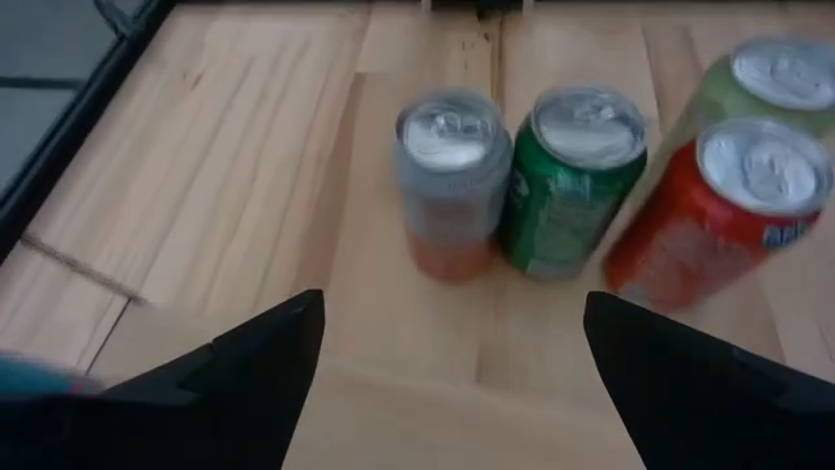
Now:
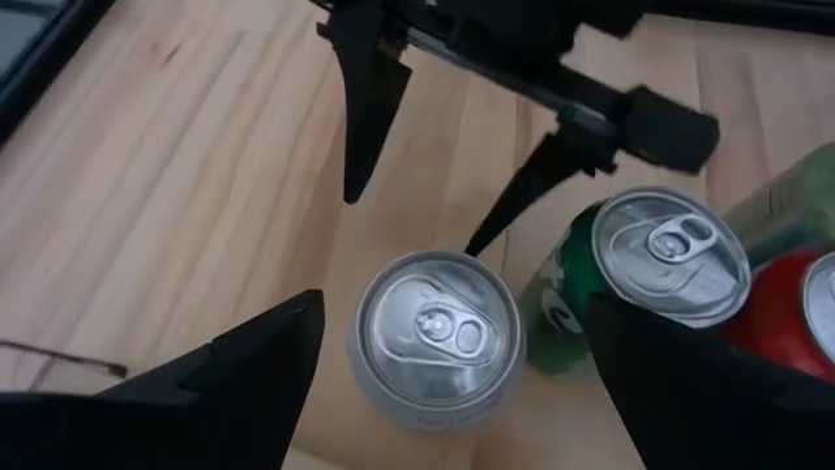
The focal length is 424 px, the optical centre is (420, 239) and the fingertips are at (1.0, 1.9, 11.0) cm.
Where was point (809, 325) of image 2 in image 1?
[706, 176]
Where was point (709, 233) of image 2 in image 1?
[616, 104]
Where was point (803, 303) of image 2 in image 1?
[700, 162]
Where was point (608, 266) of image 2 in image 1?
[544, 135]
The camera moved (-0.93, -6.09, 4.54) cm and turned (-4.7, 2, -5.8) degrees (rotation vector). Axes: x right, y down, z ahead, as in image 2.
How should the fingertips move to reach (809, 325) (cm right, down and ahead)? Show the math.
In image 1: (706, 176)
Lens distortion: small
Without the rotation = (706, 176) rotated by (4.7, -2, 5.8) degrees = (695, 170)
Shift in y = 170 - 325 = -155 px
Pixels from centre = 170 - 239 = -69 px
Depth = (focal length * move down - pixels from centre * move ahead) / shift = (424 * (-6.09) - (-69) * 4.54) / (-155) = (-2582.16 - (-313.26)) / (-155) = -2268.9 / (-155) = 14.6 cm
Right of the camera: about 13.6 cm
Down from the camera: about 3.0 cm
From the fingertips = (right, down, depth) - fingertips = (13.6, 3.0, 14.6) - (1.0, 1.9, 11.0) = (12.6, 1.1, 3.6) cm
Between the fingers? no
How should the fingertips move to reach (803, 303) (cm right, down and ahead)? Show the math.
In image 1: (700, 162)
Lens distortion: small
Without the rotation = (700, 162) rotated by (4.7, -2, 5.8) degrees = (691, 156)
Shift in y = 156 - 303 = -147 px
Pixels from centre = 156 - 239 = -83 px
Depth = (focal length * move down - pixels from centre * move ahead) / shift = (424 * (-6.09) - (-83) * 4.54) / (-147) = (-2582.16 - (-376.82)) / (-147) = -2205.34 / (-147) = 15.0 cm
Right of the camera: about 13.7 cm
Down from the camera: about 2.3 cm
From the fingertips = (right, down, depth) - fingertips = (13.7, 2.3, 15.0) - (1.0, 1.9, 11.0) = (12.7, 0.4, 4.0) cm
Between the fingers? no
